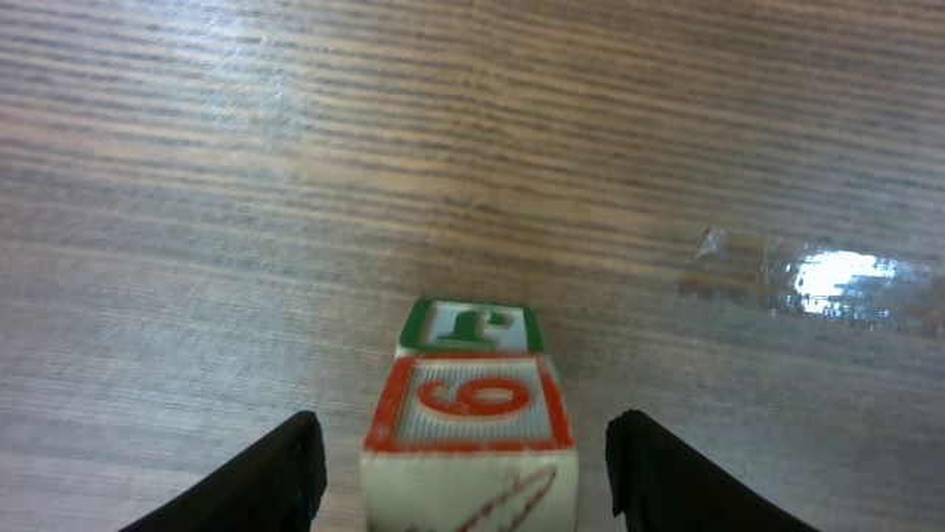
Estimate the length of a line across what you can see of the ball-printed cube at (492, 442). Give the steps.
Physical size ~ 3.0 cm
Opposite edges: (365, 442), (572, 442)
Size in the image = 572 - 365 = 207 px
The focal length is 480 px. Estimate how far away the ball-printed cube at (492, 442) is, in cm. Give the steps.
Distance = focal length * physical size / size in the image = 480 * 3.0 / 207 = 7.0 cm
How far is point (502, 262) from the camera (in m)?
0.118
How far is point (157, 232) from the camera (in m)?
0.118
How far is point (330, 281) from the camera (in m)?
0.120
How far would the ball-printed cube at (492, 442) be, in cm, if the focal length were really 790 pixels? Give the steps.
Distance = focal length * physical size / size in the image = 790 * 3.0 / 207 = 11.4 cm
